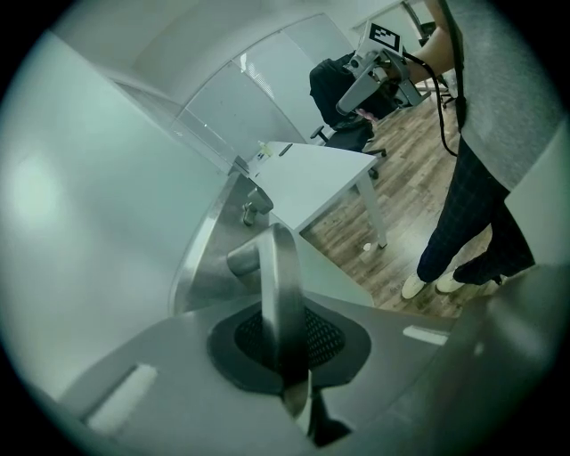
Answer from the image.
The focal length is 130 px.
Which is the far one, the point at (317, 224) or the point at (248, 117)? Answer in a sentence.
The point at (248, 117) lies farther out.
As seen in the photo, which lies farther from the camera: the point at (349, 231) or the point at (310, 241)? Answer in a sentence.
The point at (310, 241), it's more distant.
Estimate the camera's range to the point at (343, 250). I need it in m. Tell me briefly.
About 1.05 metres from the camera.
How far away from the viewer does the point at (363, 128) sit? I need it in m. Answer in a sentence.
The point at (363, 128) sits about 0.93 metres away.
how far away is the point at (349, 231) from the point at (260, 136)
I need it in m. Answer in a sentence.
I'd say 2.15 metres.
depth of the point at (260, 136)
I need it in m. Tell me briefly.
Around 2.10 metres.
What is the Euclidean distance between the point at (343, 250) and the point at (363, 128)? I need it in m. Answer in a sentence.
It comes to 1.09 metres.
